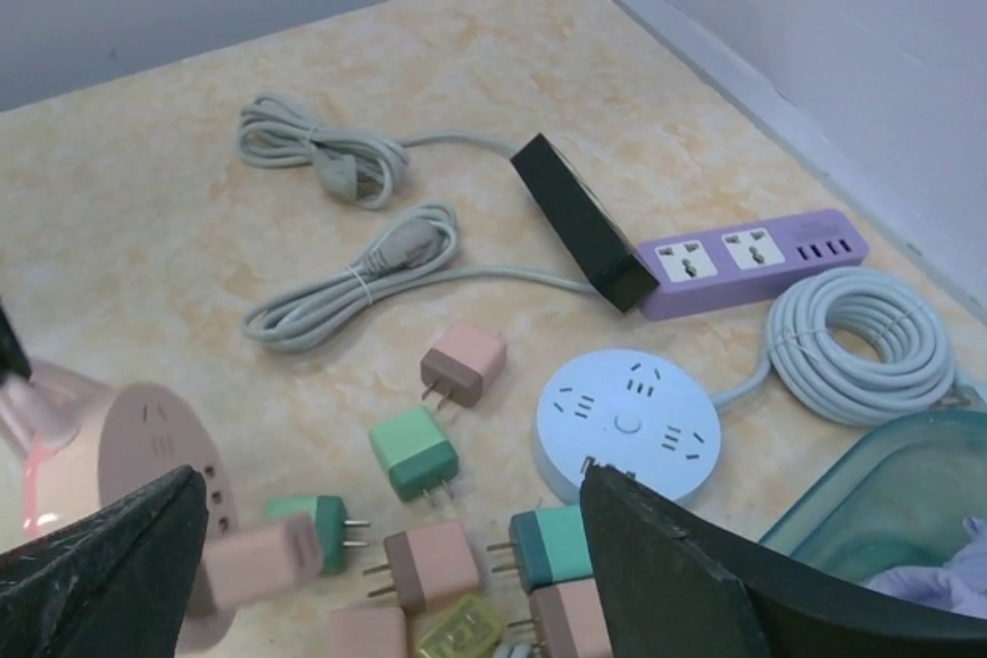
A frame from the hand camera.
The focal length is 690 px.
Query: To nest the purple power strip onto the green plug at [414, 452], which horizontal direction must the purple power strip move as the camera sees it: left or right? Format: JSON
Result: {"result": "left"}
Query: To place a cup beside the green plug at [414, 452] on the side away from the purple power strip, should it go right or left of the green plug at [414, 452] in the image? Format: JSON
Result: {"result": "left"}
